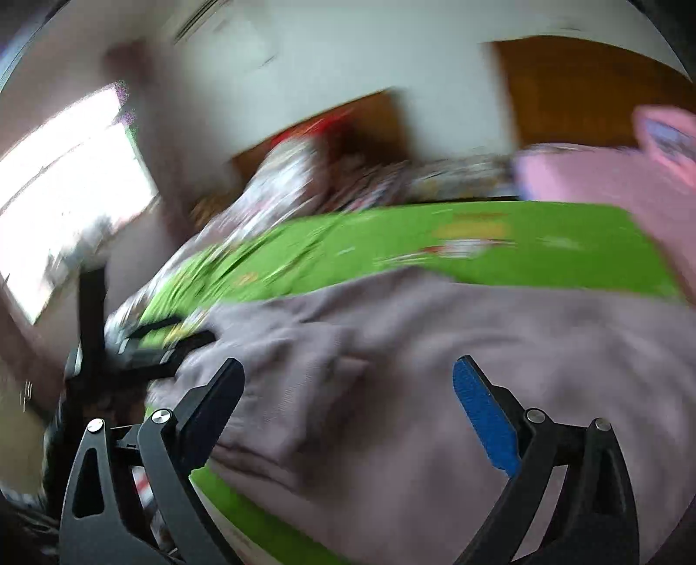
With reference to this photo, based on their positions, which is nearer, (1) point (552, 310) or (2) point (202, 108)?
(1) point (552, 310)

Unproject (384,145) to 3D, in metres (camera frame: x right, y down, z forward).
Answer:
(0.219, -0.842, 1.437)

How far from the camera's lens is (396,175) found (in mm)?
1267

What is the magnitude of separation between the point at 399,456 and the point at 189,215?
249.7 centimetres

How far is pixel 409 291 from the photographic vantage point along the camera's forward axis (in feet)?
0.906

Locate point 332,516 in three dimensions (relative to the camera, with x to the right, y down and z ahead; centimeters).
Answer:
(-1.0, 15.3, 13.3)

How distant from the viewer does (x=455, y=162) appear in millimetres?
1226

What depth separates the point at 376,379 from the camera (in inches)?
8.46

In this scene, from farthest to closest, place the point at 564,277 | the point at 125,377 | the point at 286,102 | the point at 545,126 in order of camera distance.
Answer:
the point at 286,102
the point at 545,126
the point at 564,277
the point at 125,377

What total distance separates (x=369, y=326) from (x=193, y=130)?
261.5cm

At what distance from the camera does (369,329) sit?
0.824 feet

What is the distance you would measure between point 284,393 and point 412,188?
1.158m

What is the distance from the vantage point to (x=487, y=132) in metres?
1.148

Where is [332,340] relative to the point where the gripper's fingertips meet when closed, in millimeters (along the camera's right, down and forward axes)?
(-15, 11, 111)

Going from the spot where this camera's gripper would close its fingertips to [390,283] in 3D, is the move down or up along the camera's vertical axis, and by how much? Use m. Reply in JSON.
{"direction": "up", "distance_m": 0.042}

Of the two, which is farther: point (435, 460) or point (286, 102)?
point (286, 102)

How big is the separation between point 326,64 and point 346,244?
146.9 cm

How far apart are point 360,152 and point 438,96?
23.64 inches

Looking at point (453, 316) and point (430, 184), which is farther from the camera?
point (430, 184)

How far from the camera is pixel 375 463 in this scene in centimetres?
16.7

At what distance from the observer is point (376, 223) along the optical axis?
505 millimetres

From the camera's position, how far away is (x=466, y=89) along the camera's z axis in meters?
1.033

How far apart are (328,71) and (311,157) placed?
0.657 meters

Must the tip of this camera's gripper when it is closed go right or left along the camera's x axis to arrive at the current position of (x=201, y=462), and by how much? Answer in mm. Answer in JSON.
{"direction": "left", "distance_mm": 49}

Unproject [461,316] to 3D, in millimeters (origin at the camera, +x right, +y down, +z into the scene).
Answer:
(110, 27, 246)

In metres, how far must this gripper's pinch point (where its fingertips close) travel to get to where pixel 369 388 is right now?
0.094

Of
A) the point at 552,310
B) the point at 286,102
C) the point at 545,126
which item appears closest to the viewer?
the point at 552,310
